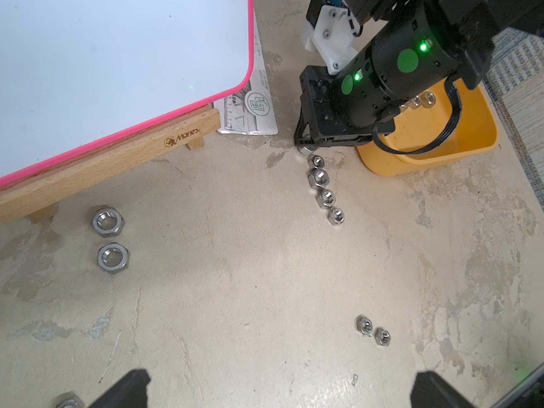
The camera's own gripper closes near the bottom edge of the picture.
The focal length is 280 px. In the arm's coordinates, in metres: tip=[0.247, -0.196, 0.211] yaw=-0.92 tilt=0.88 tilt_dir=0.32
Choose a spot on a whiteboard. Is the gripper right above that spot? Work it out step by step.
Whiteboard: pixel (35, 70)
Going straight down, the gripper lands at: (214, 353)
Gap right in the image ≈ -0.139 m
Gap up in the image ≈ 0.165 m
Image right, in the arm's axes = (cos(yaw), sin(yaw)) = (cos(-0.92), sin(-0.92)) = (0.606, -0.796)
Image up, in the arm's axes = (-sin(yaw), cos(yaw)) = (0.796, 0.606)
Move = gap right × image right + gap up × image up = -0.139 × (0.606, -0.796) + 0.165 × (0.796, 0.606) = (0.047, 0.211) m
Target = tip + move = (0.247, -0.196) + (0.047, 0.211) = (0.294, 0.015) m
Length of the move = √(0.047² + 0.211²) = 0.216 m
Lined up (within 0.02 m)? 0.216 ≥ 0.02, so no
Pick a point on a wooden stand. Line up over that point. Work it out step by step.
Wooden stand: pixel (29, 197)
Going straight down, the gripper lands at: (214, 353)
Gap right in the image ≈ -0.146 m
Gap up in the image ≈ 0.104 m
Image right, in the arm's axes = (cos(yaw), sin(yaw)) = (cos(-0.92), sin(-0.92)) = (0.606, -0.796)
Image up, in the arm's axes = (-sin(yaw), cos(yaw)) = (0.796, 0.606)
Move = gap right × image right + gap up × image up = -0.146 × (0.606, -0.796) + 0.104 × (0.796, 0.606) = (-0.006, 0.179) m
Target = tip + move = (0.247, -0.196) + (-0.006, 0.179) = (0.241, -0.017) m
Length of the move = √((-0.006)² + 0.179²) = 0.179 m
Lined up already (within 0.02 m)? 0.179 ≥ 0.02, so no
